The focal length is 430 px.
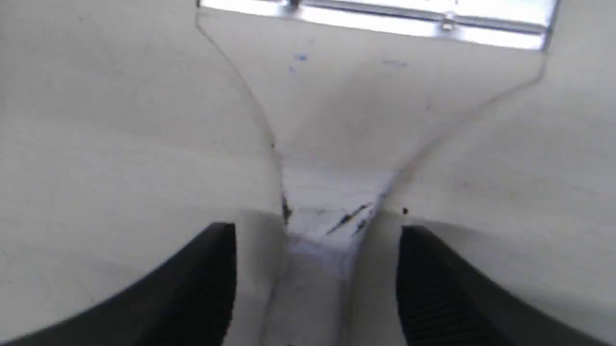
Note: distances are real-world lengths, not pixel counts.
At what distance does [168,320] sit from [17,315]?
129mm

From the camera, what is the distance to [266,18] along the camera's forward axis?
0.127 meters

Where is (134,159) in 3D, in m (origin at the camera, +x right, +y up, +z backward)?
(-0.057, 0.001, -0.143)

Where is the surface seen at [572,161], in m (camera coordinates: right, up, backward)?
(0.072, 0.000, -0.117)

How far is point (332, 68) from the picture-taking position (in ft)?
0.413

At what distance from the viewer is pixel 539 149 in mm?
119

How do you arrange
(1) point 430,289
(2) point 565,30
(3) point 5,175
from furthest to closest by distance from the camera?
(3) point 5,175, (2) point 565,30, (1) point 430,289

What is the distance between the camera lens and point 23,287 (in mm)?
159

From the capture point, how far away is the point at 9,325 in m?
0.162

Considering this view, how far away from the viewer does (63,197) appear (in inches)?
5.90

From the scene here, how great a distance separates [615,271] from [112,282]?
156 mm

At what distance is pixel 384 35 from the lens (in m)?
0.122

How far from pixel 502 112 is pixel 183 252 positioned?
9.1 centimetres

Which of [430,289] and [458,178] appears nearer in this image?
[430,289]

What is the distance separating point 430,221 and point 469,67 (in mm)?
45

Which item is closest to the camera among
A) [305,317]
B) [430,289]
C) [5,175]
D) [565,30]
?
[430,289]

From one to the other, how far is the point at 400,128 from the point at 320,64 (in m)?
0.030

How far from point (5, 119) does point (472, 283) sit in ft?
0.516

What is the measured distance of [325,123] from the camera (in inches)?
5.05

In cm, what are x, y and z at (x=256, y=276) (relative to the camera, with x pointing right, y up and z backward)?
(-1.7, -3.7, -14.0)

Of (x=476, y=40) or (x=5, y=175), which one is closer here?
(x=476, y=40)

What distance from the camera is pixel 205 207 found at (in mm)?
140

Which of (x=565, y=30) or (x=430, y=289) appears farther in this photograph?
(x=565, y=30)
